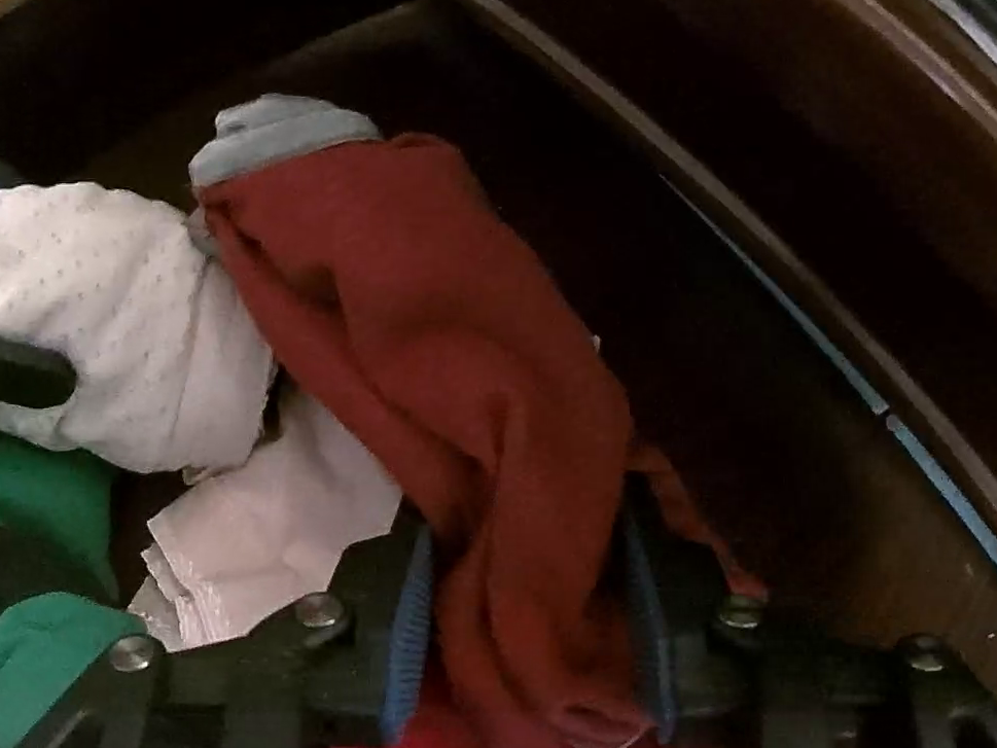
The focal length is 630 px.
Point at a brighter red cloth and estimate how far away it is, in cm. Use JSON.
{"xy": [374, 265], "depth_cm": 10.4}
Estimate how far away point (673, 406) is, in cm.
18.4
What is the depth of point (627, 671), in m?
0.088
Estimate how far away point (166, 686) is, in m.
0.062
